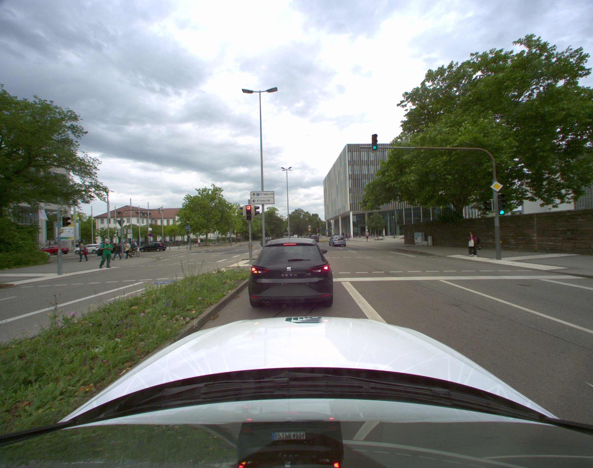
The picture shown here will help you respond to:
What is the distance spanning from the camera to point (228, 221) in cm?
4408

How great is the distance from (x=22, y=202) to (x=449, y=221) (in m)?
36.4

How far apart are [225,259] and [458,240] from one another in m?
19.0

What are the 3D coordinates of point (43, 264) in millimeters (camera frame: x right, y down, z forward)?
(-20147, 2436, 17386)

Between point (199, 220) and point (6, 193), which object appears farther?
point (199, 220)

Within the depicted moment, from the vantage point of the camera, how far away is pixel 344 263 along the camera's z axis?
11545 mm

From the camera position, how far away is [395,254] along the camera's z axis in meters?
16.0

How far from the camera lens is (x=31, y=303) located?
606cm

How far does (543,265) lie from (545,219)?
5492 mm

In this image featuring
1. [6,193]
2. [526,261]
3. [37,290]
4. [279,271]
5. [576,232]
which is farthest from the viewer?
[6,193]

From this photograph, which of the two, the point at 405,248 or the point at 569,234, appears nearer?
the point at 569,234

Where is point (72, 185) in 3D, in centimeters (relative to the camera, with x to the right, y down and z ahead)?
(-2495, -509, 2423)

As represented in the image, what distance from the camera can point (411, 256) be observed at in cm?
1462

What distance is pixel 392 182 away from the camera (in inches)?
728

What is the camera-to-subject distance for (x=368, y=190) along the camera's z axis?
2178 cm

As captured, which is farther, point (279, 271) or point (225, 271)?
point (225, 271)

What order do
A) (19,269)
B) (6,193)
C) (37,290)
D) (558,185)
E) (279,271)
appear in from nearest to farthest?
(279,271)
(37,290)
(19,269)
(558,185)
(6,193)

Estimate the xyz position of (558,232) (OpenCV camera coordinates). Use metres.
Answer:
(13.97, -0.01, 12.00)

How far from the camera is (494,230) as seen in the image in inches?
612

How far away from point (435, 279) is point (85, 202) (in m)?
32.9

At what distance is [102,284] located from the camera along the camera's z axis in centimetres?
854

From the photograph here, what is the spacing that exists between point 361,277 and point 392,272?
176 cm

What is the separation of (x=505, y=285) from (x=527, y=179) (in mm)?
21486
